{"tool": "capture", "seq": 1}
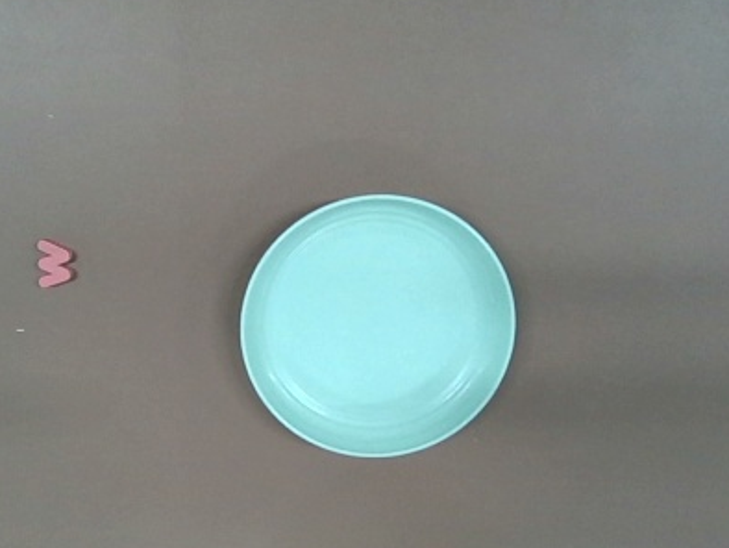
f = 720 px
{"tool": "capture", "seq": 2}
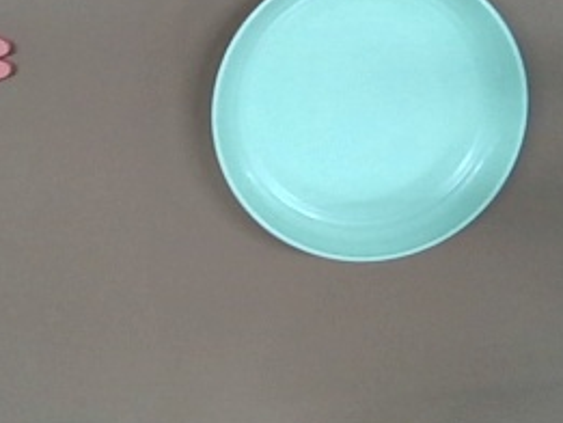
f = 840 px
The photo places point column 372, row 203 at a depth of 0.57 metres.
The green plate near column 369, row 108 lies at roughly 0.54 metres from the camera.
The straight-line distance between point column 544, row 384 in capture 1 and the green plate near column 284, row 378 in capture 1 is 0.20 metres.
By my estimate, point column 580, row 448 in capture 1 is 0.58 metres from the camera.
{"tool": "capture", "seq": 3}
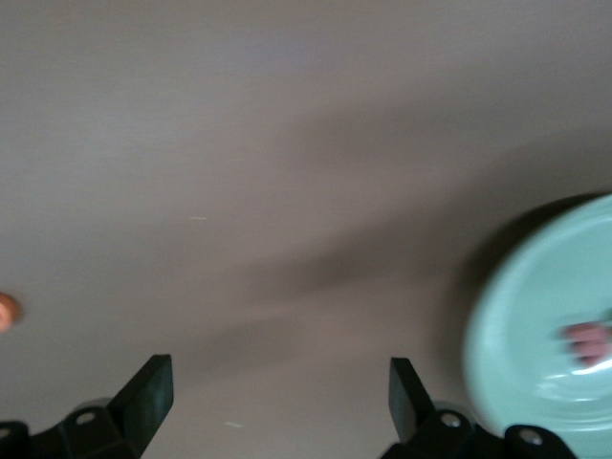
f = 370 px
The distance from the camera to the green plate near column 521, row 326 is 0.24 metres.
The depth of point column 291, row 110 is 0.21 metres.
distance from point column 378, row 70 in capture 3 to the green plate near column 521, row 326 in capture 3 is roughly 0.19 metres
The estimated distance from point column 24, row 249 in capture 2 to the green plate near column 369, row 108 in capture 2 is 0.25 metres.
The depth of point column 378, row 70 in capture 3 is 0.21 metres.
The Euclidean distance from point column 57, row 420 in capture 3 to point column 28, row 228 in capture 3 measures 0.15 metres.
